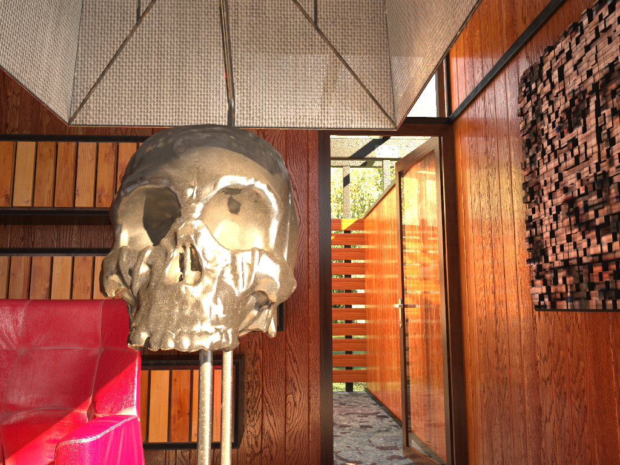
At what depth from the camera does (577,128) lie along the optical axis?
160 cm

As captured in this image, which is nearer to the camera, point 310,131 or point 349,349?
point 310,131

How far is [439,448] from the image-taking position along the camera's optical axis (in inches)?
116

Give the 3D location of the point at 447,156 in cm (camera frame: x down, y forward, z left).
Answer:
(-42, 295, -76)

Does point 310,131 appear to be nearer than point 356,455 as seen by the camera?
Yes

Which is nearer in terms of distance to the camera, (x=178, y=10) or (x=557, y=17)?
(x=178, y=10)

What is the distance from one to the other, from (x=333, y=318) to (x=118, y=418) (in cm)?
478

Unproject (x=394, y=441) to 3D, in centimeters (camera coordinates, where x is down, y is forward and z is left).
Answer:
(146, 375, -59)

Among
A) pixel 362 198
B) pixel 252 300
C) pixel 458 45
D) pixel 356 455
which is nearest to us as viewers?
pixel 252 300

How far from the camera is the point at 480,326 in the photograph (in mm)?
2555

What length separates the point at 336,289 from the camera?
19.9ft

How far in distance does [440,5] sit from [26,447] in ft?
5.78

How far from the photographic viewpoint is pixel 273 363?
9.03 feet

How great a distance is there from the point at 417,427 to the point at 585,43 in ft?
7.88

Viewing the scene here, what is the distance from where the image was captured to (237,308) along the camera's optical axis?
0.29 meters

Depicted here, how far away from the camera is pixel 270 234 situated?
32 cm

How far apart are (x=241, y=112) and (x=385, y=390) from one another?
4706 millimetres

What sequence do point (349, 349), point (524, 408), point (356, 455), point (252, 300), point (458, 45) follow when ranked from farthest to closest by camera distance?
point (349, 349) > point (356, 455) > point (458, 45) > point (524, 408) > point (252, 300)

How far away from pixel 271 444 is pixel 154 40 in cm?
251

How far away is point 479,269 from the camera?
2.57 m

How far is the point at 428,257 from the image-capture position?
314 cm

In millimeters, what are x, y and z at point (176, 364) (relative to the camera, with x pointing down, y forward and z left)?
(600, 2447, 608)

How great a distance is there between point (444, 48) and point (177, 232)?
0.73 feet
